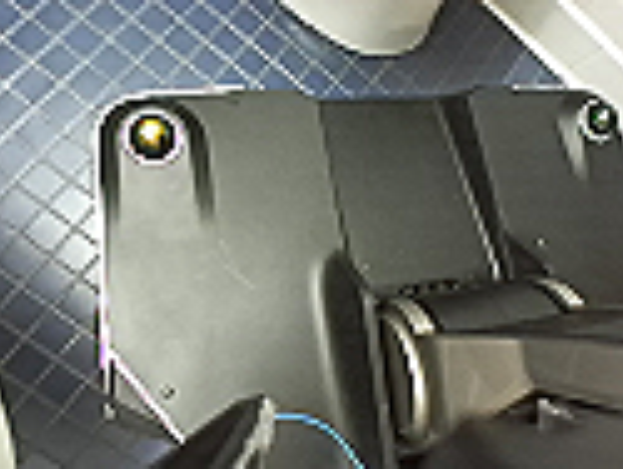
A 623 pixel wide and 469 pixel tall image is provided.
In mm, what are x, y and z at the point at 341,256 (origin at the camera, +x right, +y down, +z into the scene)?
(29, 22, 431)

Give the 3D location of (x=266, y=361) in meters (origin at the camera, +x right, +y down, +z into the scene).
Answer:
(-0.040, 0.113, 0.396)

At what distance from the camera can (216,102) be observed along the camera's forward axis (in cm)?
45.9

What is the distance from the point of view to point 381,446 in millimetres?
372

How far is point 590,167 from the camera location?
0.549m

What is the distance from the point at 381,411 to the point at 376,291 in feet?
0.423

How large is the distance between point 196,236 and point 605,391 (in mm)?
332

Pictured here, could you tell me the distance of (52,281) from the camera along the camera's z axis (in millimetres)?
619

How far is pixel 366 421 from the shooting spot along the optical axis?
0.384 m

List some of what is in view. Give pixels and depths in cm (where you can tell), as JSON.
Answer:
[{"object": "blue mosaic floor", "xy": [12, 162], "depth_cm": 63.3}, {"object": "white ceramic curve", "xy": [366, 27]}]

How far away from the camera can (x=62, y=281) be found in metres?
0.622

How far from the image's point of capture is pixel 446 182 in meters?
0.537

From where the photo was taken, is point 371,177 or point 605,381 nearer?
point 605,381

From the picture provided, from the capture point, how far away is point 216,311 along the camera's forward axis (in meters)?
0.399

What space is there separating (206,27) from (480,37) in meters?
0.518

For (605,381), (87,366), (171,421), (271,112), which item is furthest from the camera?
(87,366)

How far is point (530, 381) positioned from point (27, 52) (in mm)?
767

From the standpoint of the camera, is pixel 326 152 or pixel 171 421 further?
pixel 326 152
